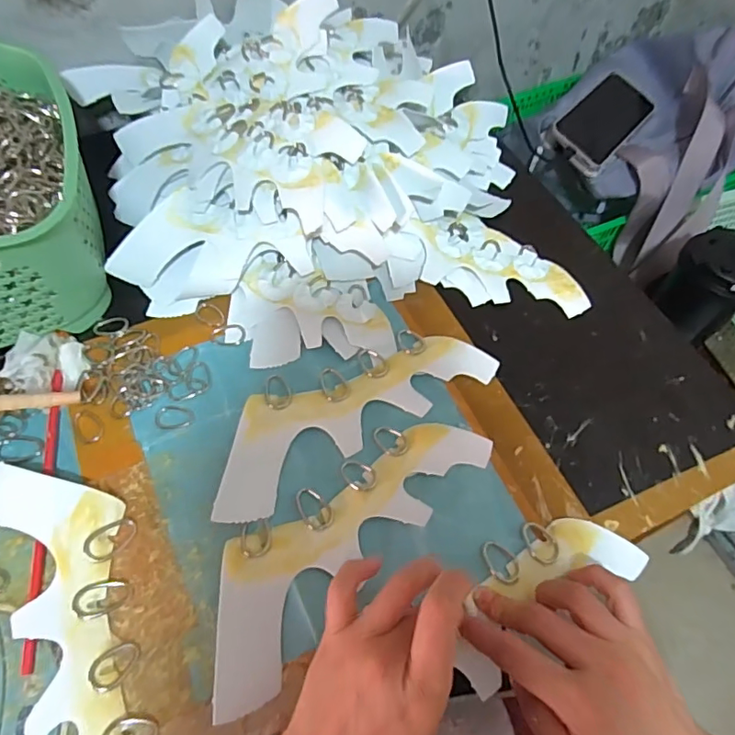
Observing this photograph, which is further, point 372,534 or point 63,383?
point 63,383

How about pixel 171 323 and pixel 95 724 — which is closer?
pixel 95 724

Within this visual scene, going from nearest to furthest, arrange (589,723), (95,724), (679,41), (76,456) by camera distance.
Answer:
(589,723), (95,724), (76,456), (679,41)

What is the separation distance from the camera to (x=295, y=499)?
0.373 meters

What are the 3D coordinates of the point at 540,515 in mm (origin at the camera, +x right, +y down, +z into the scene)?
(121, 104, 373)

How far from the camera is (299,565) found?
352mm

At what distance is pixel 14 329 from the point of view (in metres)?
0.406

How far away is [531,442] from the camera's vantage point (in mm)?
401

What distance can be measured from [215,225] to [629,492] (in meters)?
0.387

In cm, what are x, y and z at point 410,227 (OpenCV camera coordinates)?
(3.8, -12.4, 46.7)

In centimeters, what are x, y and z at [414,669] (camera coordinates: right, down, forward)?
(2.2, 14.2, 25.2)

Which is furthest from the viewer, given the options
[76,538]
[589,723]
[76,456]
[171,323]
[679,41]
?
[679,41]

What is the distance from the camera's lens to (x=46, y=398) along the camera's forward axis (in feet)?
1.109

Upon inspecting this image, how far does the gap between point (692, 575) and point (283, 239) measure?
1.081m

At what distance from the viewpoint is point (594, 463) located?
393 millimetres

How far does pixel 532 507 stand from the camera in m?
0.376

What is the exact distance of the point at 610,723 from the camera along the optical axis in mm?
271

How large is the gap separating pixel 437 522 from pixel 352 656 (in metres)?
0.121

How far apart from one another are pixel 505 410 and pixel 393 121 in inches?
10.25

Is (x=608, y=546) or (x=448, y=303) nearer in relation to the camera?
(x=608, y=546)

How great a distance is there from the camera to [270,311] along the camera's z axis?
1.474 ft

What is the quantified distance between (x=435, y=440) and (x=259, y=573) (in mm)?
151

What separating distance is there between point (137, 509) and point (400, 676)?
0.216 metres
